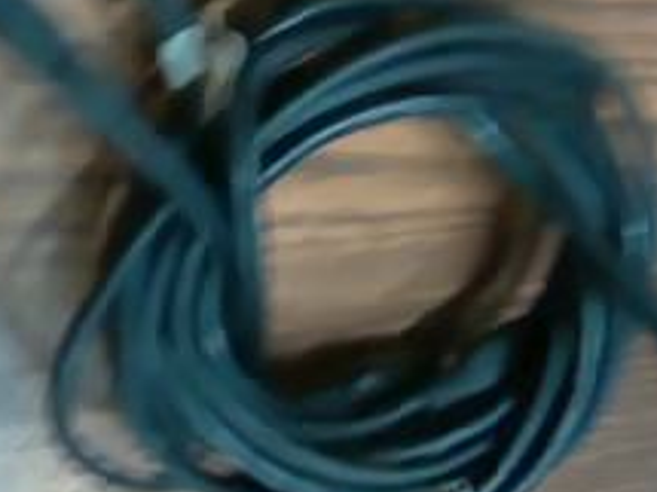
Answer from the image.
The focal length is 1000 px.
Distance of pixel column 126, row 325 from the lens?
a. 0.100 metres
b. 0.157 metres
b
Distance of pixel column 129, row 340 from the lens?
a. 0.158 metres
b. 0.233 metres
a
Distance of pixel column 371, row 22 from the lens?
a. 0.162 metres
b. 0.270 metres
a
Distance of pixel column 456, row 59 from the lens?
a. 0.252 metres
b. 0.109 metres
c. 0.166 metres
c
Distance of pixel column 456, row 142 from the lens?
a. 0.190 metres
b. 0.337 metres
a
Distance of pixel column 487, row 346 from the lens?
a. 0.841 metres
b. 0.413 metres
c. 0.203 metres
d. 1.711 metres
c
